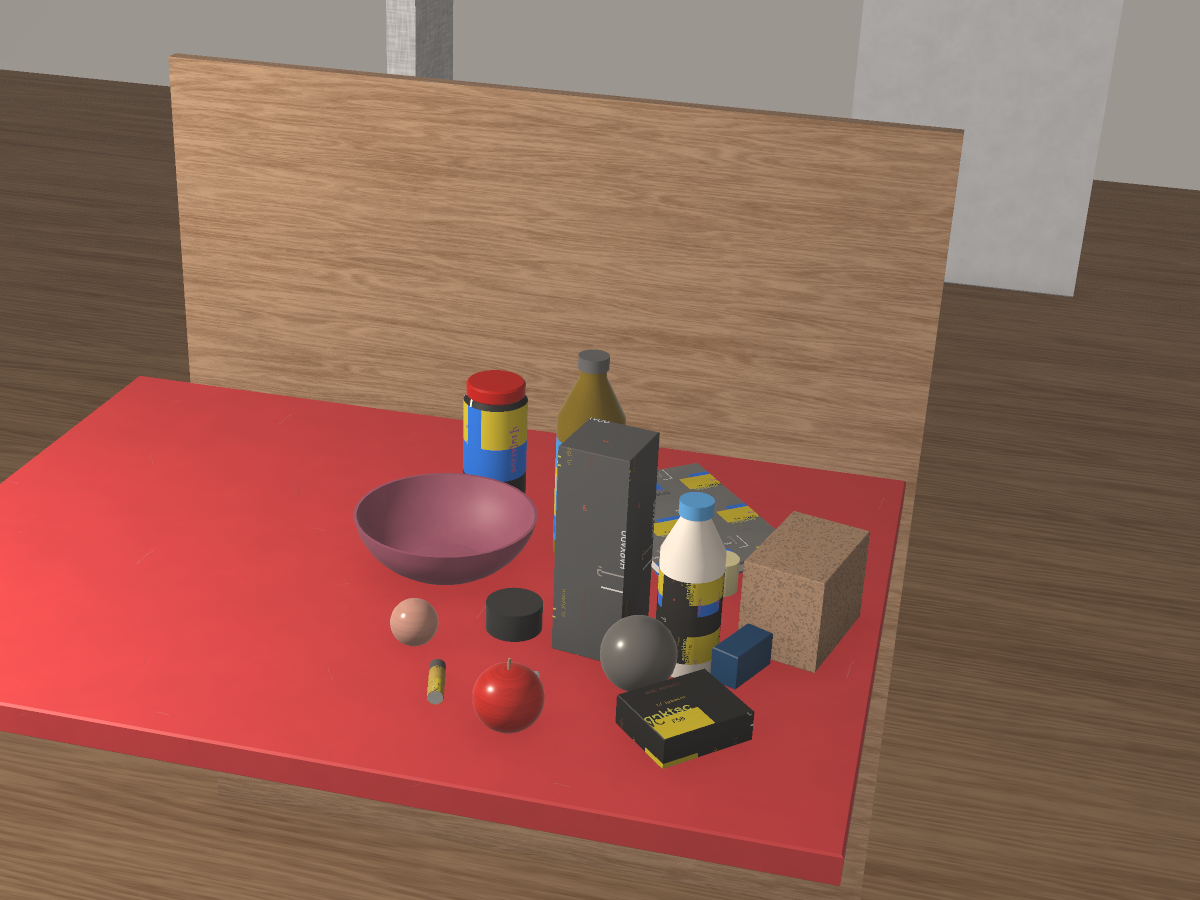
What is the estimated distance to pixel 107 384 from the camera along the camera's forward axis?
382.6 cm

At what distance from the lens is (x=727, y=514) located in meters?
1.737

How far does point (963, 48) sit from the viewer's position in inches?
174.51

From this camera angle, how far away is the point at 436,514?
1689mm

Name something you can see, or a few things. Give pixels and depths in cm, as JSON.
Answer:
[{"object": "bowl", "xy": [445, 526], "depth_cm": 168.5}]

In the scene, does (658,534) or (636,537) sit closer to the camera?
(636,537)

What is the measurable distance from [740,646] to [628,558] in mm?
125

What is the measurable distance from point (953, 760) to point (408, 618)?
1.406 meters

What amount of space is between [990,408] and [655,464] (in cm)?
259.6

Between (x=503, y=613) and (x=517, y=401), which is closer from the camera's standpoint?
(x=503, y=613)

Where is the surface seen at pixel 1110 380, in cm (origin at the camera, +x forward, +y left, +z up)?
(409.7, -124.5, 16.9)

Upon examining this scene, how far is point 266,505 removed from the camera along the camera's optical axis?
5.696ft

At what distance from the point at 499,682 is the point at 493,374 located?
42.9 centimetres

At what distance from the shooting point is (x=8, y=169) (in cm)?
532.5

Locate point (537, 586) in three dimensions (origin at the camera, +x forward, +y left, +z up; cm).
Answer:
(160.8, 6.0, -13.1)

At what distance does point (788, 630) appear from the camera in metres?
1.485

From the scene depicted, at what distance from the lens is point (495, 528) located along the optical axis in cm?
167.3

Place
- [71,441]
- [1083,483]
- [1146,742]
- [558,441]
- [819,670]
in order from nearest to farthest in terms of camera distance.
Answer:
[819,670], [558,441], [71,441], [1146,742], [1083,483]
